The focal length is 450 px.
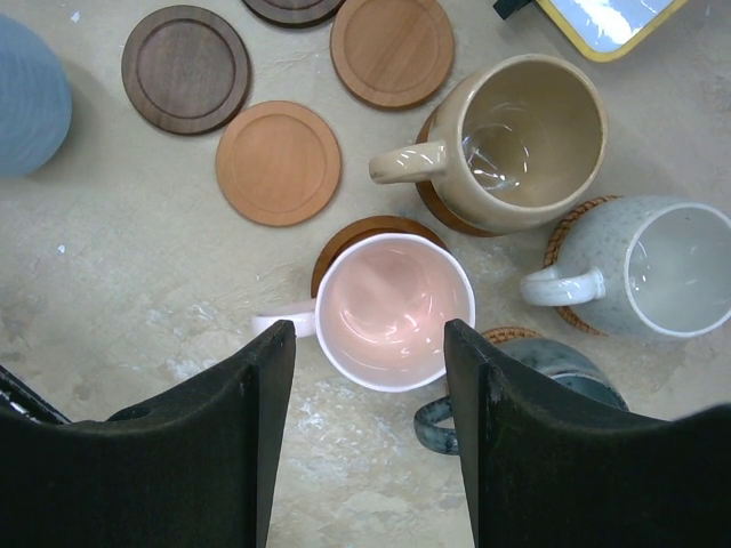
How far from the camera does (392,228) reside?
0.329m

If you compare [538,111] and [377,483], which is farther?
[377,483]

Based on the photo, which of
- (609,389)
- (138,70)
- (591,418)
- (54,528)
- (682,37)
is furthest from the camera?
(682,37)

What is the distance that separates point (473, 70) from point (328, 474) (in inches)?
12.92

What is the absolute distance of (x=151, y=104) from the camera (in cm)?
31.5

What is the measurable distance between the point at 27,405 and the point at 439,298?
31.6cm

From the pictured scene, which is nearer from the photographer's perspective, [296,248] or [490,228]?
[490,228]

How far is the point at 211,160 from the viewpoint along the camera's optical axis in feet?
1.072

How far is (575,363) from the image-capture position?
26.5 centimetres

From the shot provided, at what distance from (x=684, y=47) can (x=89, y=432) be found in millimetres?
443

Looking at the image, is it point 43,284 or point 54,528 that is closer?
point 54,528

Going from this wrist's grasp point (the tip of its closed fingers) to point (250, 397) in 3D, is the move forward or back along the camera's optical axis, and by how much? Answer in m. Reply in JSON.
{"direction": "back", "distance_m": 0.055}

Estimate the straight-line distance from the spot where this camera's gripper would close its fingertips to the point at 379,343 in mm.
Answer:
182

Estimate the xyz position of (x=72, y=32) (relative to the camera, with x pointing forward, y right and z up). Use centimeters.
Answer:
(31.5, -21.4, 17.6)

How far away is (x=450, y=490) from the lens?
1.172ft

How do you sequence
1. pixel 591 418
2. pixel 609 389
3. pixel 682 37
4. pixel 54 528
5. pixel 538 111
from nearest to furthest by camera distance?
1. pixel 54 528
2. pixel 591 418
3. pixel 609 389
4. pixel 538 111
5. pixel 682 37

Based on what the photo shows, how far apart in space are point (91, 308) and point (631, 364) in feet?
1.378

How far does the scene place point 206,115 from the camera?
1.043 ft

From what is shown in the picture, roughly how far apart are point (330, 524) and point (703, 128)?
0.427 meters

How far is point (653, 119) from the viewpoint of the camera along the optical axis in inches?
13.49

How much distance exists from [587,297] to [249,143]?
248 mm

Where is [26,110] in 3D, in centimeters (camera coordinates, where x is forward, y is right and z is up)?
(24.9, -19.5, 9.6)

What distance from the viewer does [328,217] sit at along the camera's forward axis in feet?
1.097

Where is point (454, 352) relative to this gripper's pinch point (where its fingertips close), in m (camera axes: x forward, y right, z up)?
(-0.018, 0.025, -0.005)

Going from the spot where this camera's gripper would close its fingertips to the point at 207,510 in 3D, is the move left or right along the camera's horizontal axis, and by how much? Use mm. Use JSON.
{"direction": "left", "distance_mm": 26}

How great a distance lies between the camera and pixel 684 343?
358 millimetres

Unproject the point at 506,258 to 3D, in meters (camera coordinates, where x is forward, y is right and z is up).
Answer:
(0.345, 0.102, 0.016)
